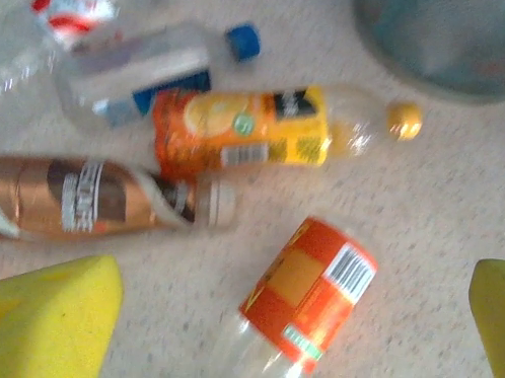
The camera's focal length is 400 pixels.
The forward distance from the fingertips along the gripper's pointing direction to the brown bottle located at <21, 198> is 0.124 metres.
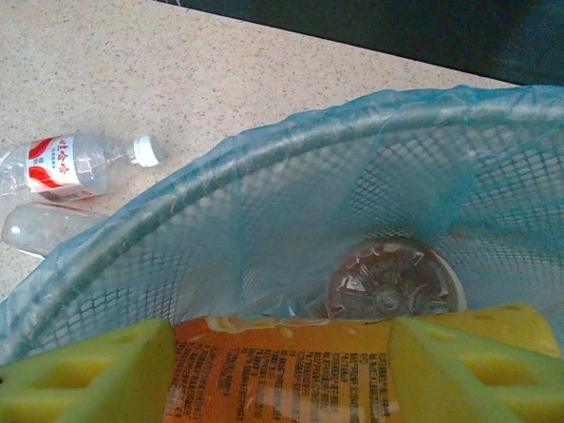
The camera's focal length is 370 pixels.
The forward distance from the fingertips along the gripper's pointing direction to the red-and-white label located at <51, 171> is 0.261 metres.
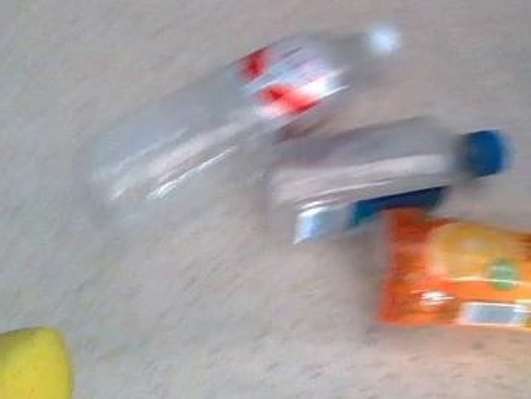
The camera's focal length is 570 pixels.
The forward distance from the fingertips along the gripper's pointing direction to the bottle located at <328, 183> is 0.219 metres.
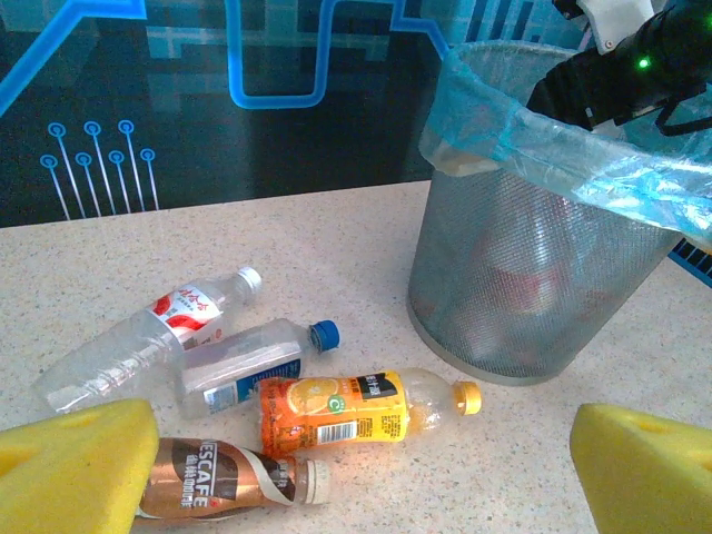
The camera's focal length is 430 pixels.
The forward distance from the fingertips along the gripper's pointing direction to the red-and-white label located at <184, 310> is 0.271 metres.
